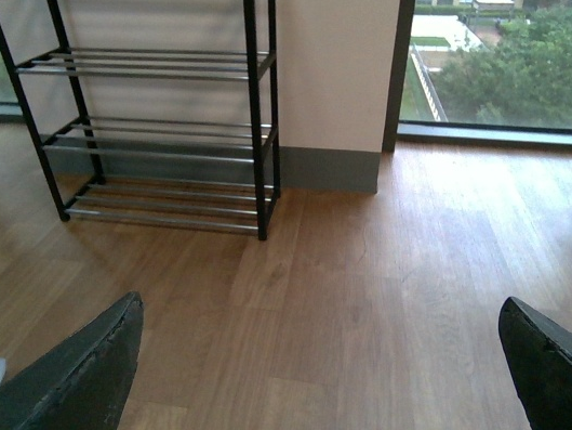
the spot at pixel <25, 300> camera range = 82 centimetres.
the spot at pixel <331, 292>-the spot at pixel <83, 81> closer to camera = The spot at pixel <331, 292>.
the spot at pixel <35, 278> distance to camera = 88 centimetres.
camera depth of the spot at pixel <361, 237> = 100 centimetres.
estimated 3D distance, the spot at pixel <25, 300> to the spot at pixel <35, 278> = 6 centimetres.
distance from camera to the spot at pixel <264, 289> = 85 centimetres.
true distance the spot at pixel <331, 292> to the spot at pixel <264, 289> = 13 centimetres.
